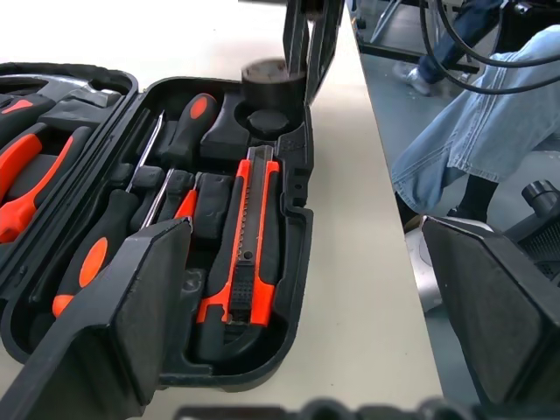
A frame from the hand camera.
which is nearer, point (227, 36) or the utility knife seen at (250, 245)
utility knife seen at (250, 245)

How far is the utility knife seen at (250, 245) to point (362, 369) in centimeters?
9.0

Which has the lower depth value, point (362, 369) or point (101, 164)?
point (362, 369)

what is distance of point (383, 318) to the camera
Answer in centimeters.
19.9

